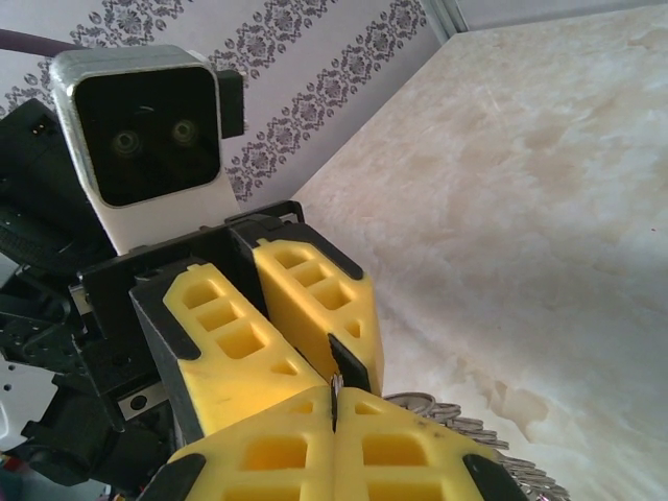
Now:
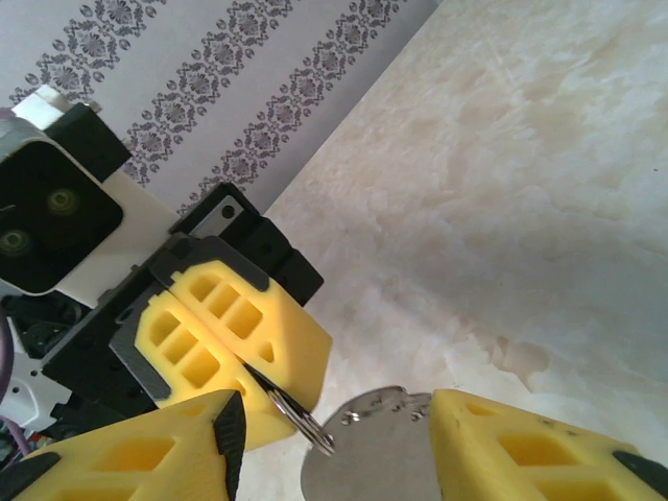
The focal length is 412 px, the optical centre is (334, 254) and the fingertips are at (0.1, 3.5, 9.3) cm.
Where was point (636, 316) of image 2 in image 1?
[636, 373]
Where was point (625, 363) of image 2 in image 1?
[625, 420]
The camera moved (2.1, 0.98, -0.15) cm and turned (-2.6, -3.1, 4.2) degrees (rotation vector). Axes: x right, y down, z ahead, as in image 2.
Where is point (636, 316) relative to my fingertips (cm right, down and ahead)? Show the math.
Same point in image 1: (636, 373)
Lens distortion: small
With the camera's turn undone = (636, 373) rotated by (2.6, 3.1, -4.2) degrees = (676, 334)
Parallax in x = 676 - 636 = 40 px
Pixels from centre = 676 - 334 = 342 px
Depth = (focal length * move right - pixels from centre * move ahead) / parallax = (412 * 2.1 - 342 * (-0.15)) / 40 = (865.2 - (-51.3)) / 40 = 916.5 / 40 = 22.9 cm
Right of the camera: about 17.0 cm
Down from the camera: about 3.5 cm
From the fingertips = (right, down, depth) - fingertips = (17.0, 3.5, 22.9) - (0.1, 3.5, 9.3) = (16.9, 0.0, 13.6) cm
Between the fingers? no
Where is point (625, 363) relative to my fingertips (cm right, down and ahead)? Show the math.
Same point in image 1: (625, 420)
Lens distortion: small
With the camera's turn undone = (625, 420) rotated by (2.6, 3.1, -4.2) degrees = (666, 382)
Parallax in x = 666 - 625 = 41 px
Pixels from centre = 666 - 334 = 332 px
Depth = (focal length * move right - pixels from centre * move ahead) / parallax = (412 * 2.1 - 332 * (-0.15)) / 41 = (865.2 - (-49.8)) / 41 = 915 / 41 = 22.3 cm
Right of the camera: about 16.0 cm
Down from the camera: about 6.0 cm
From the fingertips = (right, down, depth) - fingertips = (16.0, 6.0, 22.3) - (0.1, 3.5, 9.3) = (15.9, 2.5, 13.0) cm
Between the fingers? no
